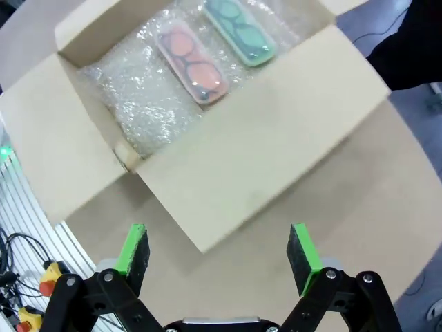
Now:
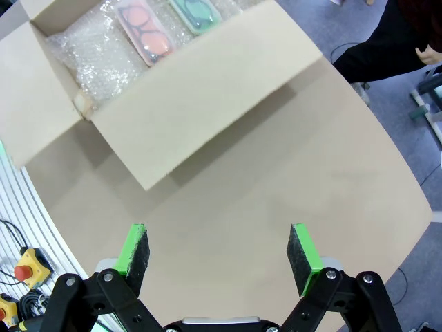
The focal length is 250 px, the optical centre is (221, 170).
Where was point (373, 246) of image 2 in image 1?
[401, 252]
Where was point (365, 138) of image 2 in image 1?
[394, 144]
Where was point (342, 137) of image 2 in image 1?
[372, 144]
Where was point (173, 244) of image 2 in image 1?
[206, 261]
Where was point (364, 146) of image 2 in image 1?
[394, 153]
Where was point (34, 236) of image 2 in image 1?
[57, 252]
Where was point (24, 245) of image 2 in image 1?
[47, 258]
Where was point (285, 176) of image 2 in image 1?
[317, 187]
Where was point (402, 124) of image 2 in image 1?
[419, 113]
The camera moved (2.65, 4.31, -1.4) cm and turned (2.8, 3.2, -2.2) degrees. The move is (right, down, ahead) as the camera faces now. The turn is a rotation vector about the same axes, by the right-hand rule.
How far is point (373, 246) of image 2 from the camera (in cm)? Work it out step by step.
Match in image 1: (401, 252)
Lens distortion: too large to triangulate
Depth: about 38.5 cm
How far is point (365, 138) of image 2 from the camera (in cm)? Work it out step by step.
Match in image 1: (394, 144)
Lens distortion: too large to triangulate
Depth: about 40.8 cm
